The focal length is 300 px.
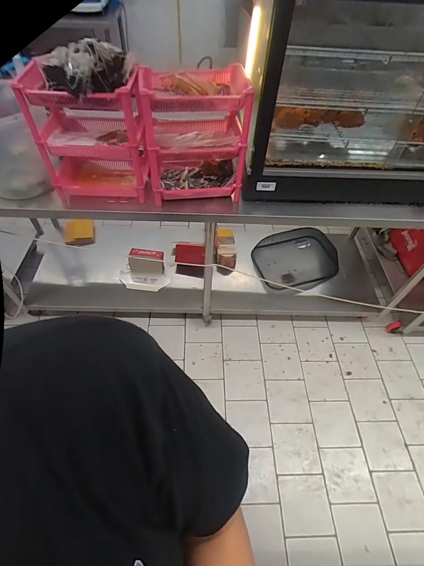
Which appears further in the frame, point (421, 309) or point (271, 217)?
point (421, 309)

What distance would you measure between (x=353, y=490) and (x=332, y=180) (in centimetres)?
123.3

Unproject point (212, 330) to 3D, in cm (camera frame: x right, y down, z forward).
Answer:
(0.5, 26.3, 166.9)

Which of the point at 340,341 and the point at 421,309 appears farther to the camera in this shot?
the point at 340,341

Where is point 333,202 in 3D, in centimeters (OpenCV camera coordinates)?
(41.8, -27.6, 105.0)

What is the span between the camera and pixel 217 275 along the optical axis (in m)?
1.686

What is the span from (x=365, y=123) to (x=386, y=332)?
114.5 cm

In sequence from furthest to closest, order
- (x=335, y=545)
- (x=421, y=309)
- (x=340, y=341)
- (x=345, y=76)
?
(x=340, y=341) > (x=421, y=309) > (x=335, y=545) > (x=345, y=76)

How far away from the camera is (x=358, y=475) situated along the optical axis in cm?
128.7

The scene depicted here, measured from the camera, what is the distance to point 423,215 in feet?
3.487

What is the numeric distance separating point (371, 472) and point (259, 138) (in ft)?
4.577

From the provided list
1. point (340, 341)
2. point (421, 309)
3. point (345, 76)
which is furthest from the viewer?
point (340, 341)

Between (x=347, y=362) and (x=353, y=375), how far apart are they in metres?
0.070

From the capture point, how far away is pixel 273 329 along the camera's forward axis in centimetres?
169.4

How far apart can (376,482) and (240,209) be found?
4.124ft

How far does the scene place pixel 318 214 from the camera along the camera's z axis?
3.507 feet

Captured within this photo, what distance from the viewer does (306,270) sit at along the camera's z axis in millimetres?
1658

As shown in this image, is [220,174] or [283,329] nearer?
[220,174]

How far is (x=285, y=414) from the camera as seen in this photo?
142.3 centimetres

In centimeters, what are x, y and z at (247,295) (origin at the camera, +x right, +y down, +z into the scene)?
(18.9, 6.9, 163.4)

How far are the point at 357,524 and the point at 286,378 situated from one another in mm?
606

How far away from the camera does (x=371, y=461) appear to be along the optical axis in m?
1.309

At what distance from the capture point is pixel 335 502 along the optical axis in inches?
48.50
